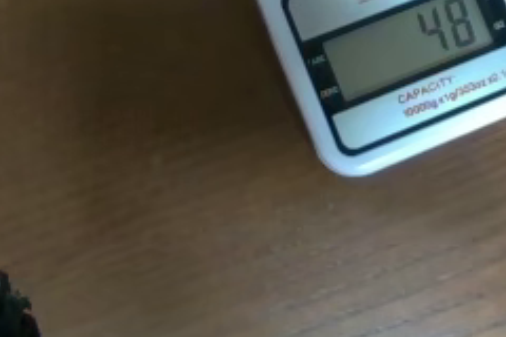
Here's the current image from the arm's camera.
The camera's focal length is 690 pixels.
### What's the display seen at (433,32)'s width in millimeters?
21 mm

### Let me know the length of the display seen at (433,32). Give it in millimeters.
51 mm

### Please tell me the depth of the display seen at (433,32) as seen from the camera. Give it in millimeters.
217 mm

